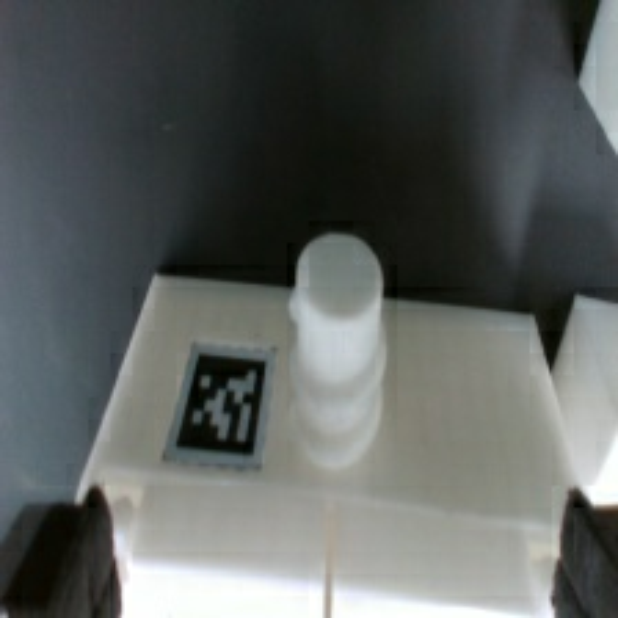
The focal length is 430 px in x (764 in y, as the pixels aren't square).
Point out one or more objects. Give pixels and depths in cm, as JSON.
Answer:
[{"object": "short white round peg", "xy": [337, 326], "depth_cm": 9.7}]

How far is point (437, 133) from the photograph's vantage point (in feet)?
0.395

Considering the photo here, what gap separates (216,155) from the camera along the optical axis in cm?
12.8

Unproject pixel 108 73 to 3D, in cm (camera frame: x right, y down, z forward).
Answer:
(-5.7, -3.6, 12.2)

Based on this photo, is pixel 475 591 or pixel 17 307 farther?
pixel 17 307

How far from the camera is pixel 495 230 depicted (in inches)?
5.08

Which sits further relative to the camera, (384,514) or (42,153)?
(42,153)

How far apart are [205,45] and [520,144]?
0.284ft

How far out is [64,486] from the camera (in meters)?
0.188

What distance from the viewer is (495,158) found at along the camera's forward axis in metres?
0.121

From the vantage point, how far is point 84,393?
0.166 meters

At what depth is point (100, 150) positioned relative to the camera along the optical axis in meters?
0.130

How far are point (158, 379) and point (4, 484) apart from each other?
120 millimetres

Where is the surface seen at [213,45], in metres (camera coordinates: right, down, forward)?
(-0.027, -0.039, 0.117)

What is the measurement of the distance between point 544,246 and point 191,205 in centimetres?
10.6

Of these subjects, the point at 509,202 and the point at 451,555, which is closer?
the point at 451,555

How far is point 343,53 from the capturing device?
0.115m
